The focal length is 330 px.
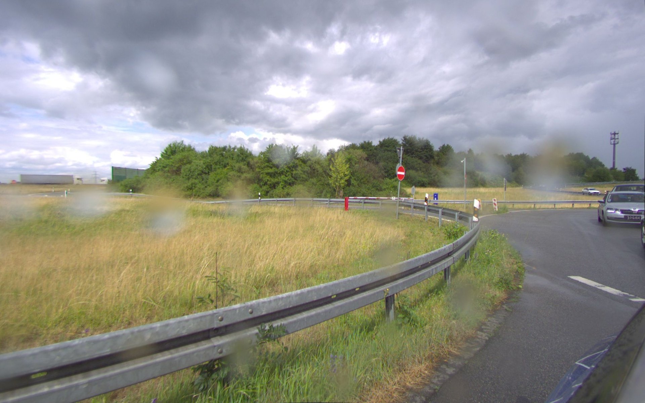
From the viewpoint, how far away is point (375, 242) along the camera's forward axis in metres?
10.8

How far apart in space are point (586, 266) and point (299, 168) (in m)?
45.2

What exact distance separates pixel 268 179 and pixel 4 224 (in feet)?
115

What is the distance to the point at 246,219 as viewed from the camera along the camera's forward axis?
21.7 m

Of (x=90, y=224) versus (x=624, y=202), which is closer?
(x=624, y=202)

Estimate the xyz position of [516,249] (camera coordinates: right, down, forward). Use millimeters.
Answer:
(4888, 1216, 8229)

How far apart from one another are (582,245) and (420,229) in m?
5.27

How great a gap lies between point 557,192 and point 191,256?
82.6 metres

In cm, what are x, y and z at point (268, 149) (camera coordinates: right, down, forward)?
(-782, -732, 5261)

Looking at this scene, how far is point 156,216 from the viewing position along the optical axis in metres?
24.6

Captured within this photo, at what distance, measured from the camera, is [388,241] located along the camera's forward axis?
10.5 m

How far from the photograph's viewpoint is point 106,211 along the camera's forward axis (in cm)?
2448

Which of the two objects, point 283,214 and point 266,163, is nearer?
point 283,214

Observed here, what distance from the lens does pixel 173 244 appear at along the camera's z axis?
28.6 ft

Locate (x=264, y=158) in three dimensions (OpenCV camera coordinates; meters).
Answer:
(-8.64, -6.14, 53.41)

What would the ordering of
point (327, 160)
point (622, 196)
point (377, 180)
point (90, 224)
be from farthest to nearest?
1. point (327, 160)
2. point (377, 180)
3. point (90, 224)
4. point (622, 196)

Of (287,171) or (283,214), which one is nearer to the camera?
(283,214)

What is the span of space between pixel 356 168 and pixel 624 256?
4391cm

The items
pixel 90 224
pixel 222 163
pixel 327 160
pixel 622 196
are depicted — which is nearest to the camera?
pixel 622 196

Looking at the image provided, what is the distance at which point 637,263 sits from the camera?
675cm

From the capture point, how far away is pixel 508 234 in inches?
392

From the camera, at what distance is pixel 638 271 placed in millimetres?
6126

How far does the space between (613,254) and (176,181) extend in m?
59.4
